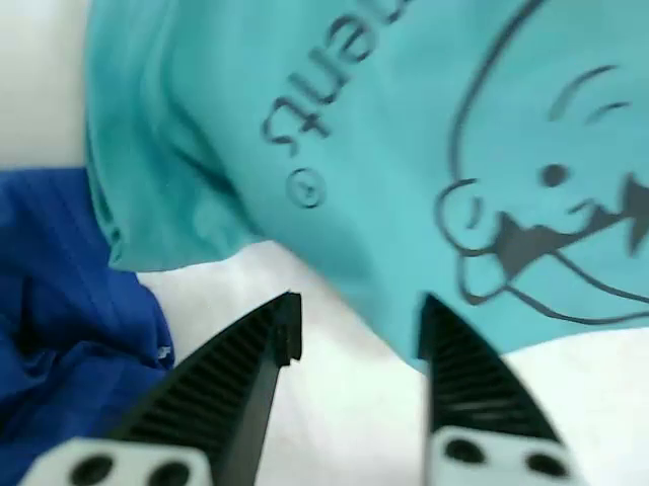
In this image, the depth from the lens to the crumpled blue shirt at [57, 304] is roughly 0.142 m.
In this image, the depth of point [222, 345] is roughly 0.107 m.
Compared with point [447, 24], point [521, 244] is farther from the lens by 0.038 m.
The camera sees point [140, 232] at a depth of 0.151 m.
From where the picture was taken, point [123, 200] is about 0.148 m away.
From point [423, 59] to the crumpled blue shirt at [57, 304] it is 0.135 m.
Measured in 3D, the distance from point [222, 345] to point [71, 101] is 0.093 m.
